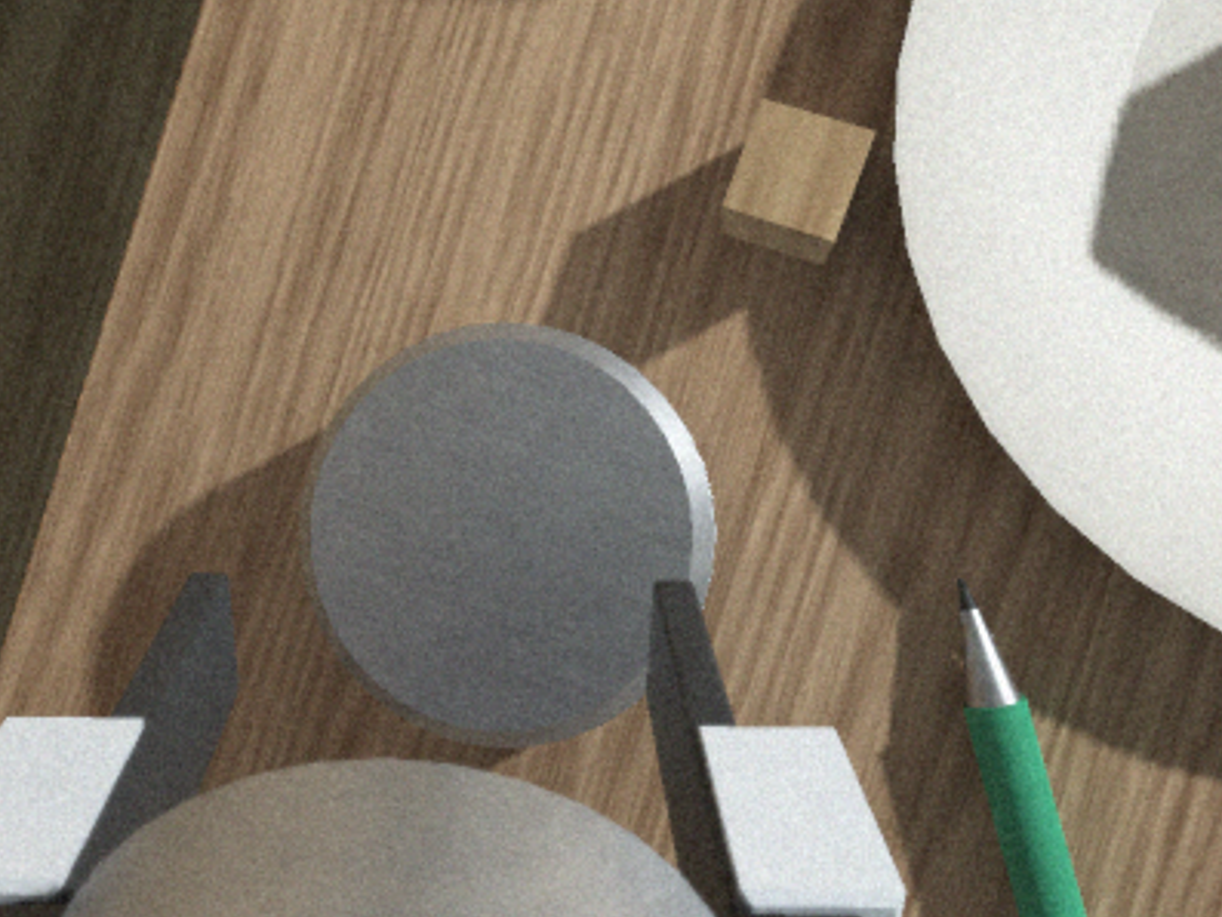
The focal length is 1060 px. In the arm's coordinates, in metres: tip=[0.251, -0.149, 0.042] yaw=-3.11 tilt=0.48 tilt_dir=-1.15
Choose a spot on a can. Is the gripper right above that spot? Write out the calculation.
Can: pixel (503, 530)
Where the gripper would land: (498, 604)
Offset right in the image ≈ 0.000 m
Offset up in the image ≈ 0.015 m
Image right, in the arm's axes = (cos(yaw), sin(yaw)) = (cos(-3.11), sin(-3.11)) = (-1.000, -0.032)
Image up, in the arm's axes = (-sin(yaw), cos(yaw)) = (0.032, -1.000)
Move = offset right × image right + offset up × image up = 0.000 × (-1.000, -0.032) + 0.015 × (0.032, -1.000) = (0.000, -0.015) m
Goal = tip + move = (0.251, -0.149) + (0.000, -0.015) = (0.251, -0.164) m
Length of the move = √(0.000² + (-0.015)²) = 0.015 m
Lined up (within 0.02 m)? 0.015 < 0.02, so yes
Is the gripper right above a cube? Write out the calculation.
Cube: pixel (795, 180)
Where the gripper would land: (498, 604)
Offset right in the image ≈ 0.058 m
Offset up in the image ≈ 0.086 m
Image right, in the arm's axes = (cos(yaw), sin(yaw)) = (cos(-3.11), sin(-3.11)) = (-1.000, -0.032)
Image up, in the arm's axes = (-sin(yaw), cos(yaw)) = (0.032, -1.000)
Move = offset right × image right + offset up × image up = 0.058 × (-1.000, -0.032) + 0.086 × (0.032, -1.000) = (-0.055, -0.088) m
Goal = tip + move = (0.251, -0.149) + (-0.055, -0.088) = (0.196, -0.237) m
Length of the move = √((-0.055)² + (-0.088)²) = 0.104 m
Lined up (within 0.02 m)? 0.104 ≥ 0.02, so no
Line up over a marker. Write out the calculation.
Marker: pixel (1026, 823)
Where the gripper would land: (498, 604)
Offset right in the image ≈ 0.102 m
Offset up in the image ≈ -0.041 m
Image right, in the arm's axes = (cos(yaw), sin(yaw)) = (cos(-3.11), sin(-3.11)) = (-1.000, -0.032)
Image up, in the arm's axes = (-sin(yaw), cos(yaw)) = (0.032, -1.000)
Move = offset right × image right + offset up × image up = 0.102 × (-1.000, -0.032) + (-0.041) × (0.032, -1.000) = (-0.103, 0.038) m
Goal = tip + move = (0.251, -0.149) + (-0.103, 0.038) = (0.148, -0.111) m
Length of the move = √((-0.103)² + 0.038²) = 0.110 m
Lined up to begin with (within 0.02 m)? 0.110 ≥ 0.02, so no
